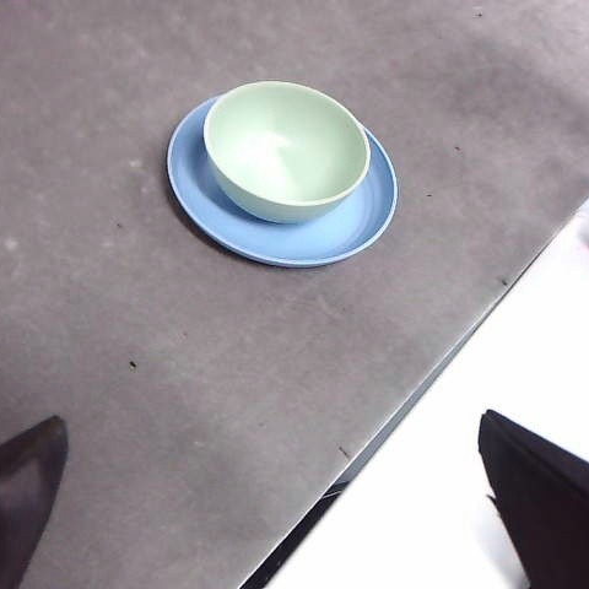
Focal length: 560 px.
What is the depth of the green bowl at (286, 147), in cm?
48.5
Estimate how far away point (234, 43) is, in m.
0.601
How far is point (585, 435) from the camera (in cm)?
42.1
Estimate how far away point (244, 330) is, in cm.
41.7
